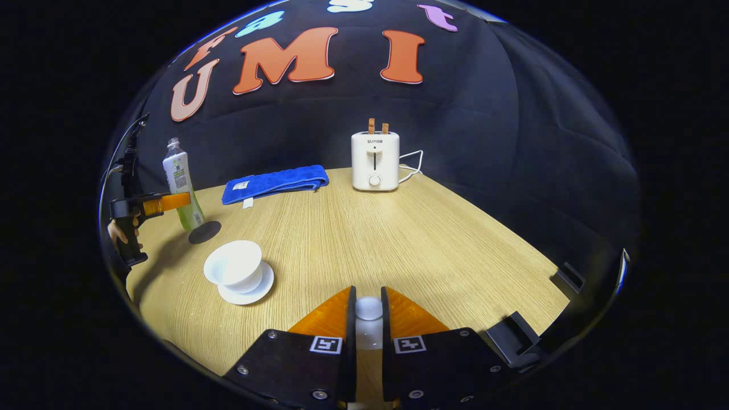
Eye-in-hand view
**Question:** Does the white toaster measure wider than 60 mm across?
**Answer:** Yes.

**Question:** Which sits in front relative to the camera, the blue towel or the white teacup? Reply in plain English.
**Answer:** The white teacup sits closer.

